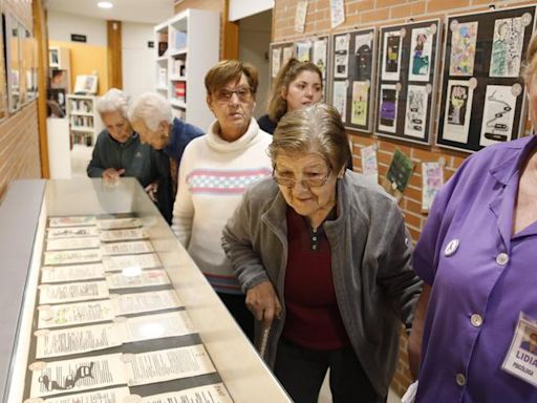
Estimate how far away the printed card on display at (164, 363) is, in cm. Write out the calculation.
Endpoints: (126, 371), (211, 360)
True size: about 22.5 cm
Size in the image = sqrt((211 - 126)^2 + (371 - 360)^2) = 86 px
Focal length: about 510 px
Depth = focal length * true size / size in the image = 510 * 22.5 / 86 = 133.4 cm
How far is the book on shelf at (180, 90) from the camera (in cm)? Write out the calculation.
Endpoints: (183, 80), (183, 101)
True size: about 27.8 cm
Size in the image = 101 - 80 = 21 px
Depth = focal length * true size / size in the image = 510 * 27.8 / 21 = 675.1 cm
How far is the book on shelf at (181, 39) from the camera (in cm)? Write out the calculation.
Endpoints: (180, 31), (180, 49)
True size: about 24.5 cm
Size in the image = 49 - 31 = 18 px
Depth = focal length * true size / size in the image = 510 * 24.5 / 18 = 694.2 cm
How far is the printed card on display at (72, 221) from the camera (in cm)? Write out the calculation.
Endpoints: (48, 222), (96, 220)
True size: about 22.7 cm
Size in the image = sqrt((96 - 48)^2 + (222 - 220)^2) = 48 px
Depth = focal length * true size / size in the image = 510 * 22.7 / 48 = 241.2 cm
